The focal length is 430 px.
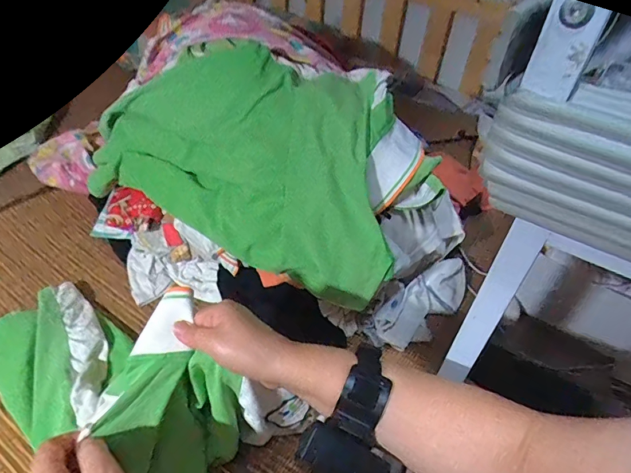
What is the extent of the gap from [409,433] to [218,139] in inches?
15.88

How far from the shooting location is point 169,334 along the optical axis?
0.386 m

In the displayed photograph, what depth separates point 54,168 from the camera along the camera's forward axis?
76.9 cm

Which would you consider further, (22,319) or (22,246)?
(22,246)

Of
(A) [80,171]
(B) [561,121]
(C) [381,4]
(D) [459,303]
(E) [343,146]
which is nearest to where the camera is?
(B) [561,121]

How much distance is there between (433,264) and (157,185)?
426 millimetres

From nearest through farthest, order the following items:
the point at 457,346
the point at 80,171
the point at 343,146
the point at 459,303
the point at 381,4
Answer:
the point at 457,346 → the point at 343,146 → the point at 459,303 → the point at 80,171 → the point at 381,4

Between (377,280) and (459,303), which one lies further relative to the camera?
(459,303)

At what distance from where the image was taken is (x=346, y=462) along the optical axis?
0.339m

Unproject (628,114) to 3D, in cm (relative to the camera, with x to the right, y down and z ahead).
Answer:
(15.7, -6.1, 21.4)

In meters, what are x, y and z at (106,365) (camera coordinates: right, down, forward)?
(-0.276, 0.170, 0.561)

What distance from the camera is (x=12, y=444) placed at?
49.9 centimetres

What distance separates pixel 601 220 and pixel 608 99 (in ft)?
0.212

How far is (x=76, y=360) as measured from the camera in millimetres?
545

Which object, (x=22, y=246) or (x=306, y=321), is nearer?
(x=306, y=321)

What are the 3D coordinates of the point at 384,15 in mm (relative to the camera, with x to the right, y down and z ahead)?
(170, -542, 1044)

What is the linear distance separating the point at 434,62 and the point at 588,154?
0.902 m

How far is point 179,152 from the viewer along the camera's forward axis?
0.606m

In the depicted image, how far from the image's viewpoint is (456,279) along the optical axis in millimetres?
641

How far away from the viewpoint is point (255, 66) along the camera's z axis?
550mm

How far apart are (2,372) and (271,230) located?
376mm

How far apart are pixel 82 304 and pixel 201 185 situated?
250mm

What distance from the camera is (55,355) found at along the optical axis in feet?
1.794
